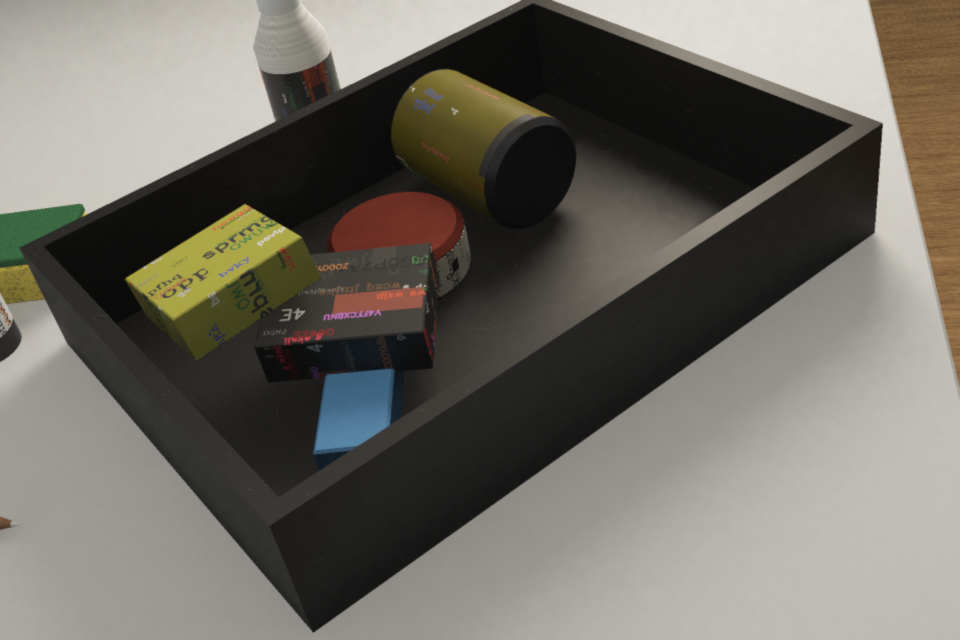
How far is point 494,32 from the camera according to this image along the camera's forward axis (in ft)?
2.690

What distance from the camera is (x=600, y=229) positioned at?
729 millimetres

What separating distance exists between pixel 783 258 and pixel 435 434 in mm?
237

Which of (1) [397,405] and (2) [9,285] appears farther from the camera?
(2) [9,285]

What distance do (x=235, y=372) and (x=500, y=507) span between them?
0.644 feet

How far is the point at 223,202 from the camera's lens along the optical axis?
2.435 ft

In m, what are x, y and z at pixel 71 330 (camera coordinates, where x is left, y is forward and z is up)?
(0.239, 0.679, -0.006)

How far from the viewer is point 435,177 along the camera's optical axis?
0.748 m

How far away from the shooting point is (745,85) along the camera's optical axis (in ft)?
2.291

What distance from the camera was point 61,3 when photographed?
46.32 inches

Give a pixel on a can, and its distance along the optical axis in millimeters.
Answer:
(484, 148), 701 millimeters

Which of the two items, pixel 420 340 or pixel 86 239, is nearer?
pixel 420 340

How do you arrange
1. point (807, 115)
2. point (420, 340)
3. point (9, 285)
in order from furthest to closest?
point (9, 285), point (807, 115), point (420, 340)

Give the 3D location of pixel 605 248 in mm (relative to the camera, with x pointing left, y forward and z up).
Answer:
(-77, 713, 44)

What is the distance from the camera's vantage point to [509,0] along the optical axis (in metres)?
1.017

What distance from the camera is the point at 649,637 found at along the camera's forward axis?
500 millimetres

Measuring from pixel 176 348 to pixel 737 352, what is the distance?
33.2 cm

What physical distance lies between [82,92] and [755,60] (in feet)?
1.866
